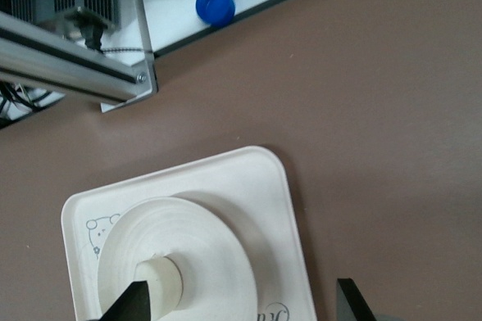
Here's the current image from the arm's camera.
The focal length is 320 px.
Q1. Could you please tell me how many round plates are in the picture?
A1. There is one round plate in the picture.

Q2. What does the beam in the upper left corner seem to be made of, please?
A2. It seems to be made of metal, probably aluminium.

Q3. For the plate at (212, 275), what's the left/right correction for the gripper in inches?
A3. Left 1.7 in

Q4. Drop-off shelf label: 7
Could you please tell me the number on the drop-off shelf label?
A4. The drop-off shelf label is 7.

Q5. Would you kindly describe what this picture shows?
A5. A pale tray with cartoon drawings sits on a brown surface, holding a round plate with a small cream-coloured object on it, while a metal beam and a blue object appear at the top and dark gripper tips at the bottom.

